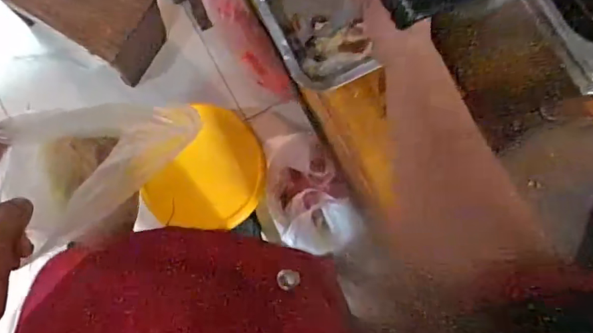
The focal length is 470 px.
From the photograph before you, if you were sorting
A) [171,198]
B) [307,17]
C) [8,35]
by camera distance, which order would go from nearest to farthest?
[307,17], [171,198], [8,35]

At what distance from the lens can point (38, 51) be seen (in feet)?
3.985

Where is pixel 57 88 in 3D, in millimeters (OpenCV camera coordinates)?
(-683, -220, 1233)

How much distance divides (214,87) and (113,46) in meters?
0.348

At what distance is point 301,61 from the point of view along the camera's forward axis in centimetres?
59.5

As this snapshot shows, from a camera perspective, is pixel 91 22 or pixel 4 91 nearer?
pixel 91 22

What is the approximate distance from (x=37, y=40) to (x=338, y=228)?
0.965 metres

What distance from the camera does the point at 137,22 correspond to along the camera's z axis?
3.564 ft

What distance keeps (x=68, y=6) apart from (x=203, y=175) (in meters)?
0.550

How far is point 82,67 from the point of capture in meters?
1.229

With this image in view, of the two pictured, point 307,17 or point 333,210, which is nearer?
point 307,17

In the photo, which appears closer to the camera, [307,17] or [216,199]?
[307,17]

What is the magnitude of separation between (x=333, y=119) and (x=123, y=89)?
89.5 centimetres

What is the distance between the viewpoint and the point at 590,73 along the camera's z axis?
488 mm

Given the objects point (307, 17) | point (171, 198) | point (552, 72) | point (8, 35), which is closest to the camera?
point (552, 72)

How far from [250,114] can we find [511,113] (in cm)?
89.1

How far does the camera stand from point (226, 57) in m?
1.326

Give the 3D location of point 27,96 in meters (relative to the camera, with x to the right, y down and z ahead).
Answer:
(-0.773, -0.198, 1.229)

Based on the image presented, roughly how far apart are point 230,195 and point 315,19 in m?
0.534

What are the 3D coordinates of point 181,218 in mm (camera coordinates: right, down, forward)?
(-257, 115, 1018)

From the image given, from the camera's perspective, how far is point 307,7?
1.975ft

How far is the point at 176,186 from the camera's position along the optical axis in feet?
3.305

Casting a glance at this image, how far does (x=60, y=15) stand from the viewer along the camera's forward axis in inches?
41.96
